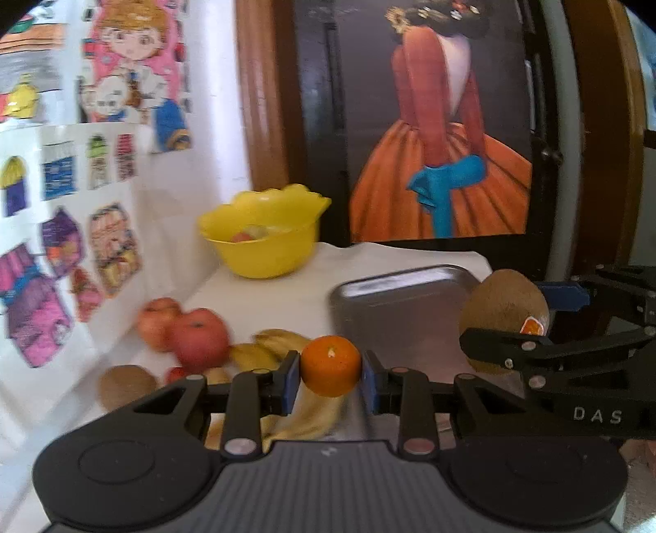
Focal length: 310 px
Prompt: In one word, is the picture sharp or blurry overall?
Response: Sharp

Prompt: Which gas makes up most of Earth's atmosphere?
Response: Nitrogen

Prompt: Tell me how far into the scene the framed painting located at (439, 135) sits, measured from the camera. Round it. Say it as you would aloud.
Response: seventy-three centimetres

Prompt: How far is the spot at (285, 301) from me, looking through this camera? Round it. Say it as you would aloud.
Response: forty-three centimetres

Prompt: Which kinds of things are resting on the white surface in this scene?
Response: Fruit, a bowl and a metal tray

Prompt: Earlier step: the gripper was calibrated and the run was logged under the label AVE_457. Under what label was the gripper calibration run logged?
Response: AVE_457

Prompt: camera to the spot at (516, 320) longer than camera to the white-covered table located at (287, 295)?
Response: no

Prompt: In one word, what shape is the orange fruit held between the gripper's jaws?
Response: Round

